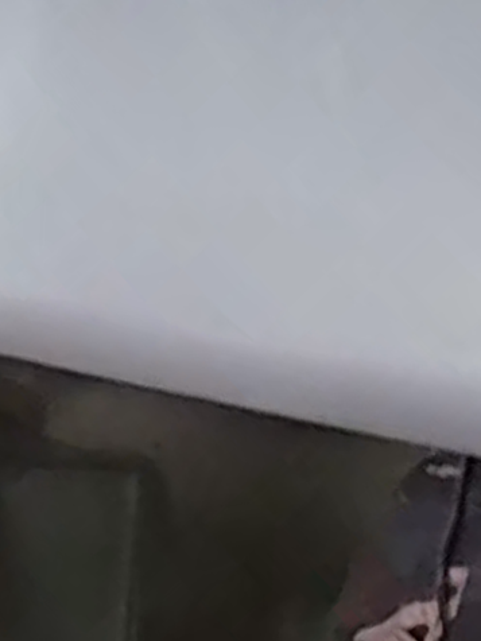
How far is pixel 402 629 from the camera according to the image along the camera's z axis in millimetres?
455

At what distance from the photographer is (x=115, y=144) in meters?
0.383

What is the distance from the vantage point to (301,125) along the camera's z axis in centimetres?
38.7

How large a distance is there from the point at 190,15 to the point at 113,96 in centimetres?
4.5

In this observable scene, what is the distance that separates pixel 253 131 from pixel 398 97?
0.058 meters

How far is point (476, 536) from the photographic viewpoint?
1.533ft

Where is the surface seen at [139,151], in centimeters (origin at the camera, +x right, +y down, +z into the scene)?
(-3.9, -6.5, 38.3)

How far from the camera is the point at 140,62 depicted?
1.275ft

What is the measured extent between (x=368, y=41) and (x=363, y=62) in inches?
0.40

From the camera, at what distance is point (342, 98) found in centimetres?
39.1

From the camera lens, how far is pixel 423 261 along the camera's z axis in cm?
37.0

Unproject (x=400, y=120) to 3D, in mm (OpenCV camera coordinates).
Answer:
(62, -77, 387)

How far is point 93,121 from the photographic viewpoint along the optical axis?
38.4cm

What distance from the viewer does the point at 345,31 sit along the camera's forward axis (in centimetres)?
39.9

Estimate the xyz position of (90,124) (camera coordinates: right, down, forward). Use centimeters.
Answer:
(-5.8, -7.6, 38.4)

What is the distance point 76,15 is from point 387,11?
125 mm

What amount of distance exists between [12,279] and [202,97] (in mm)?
102

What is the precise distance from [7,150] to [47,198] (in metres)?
0.025
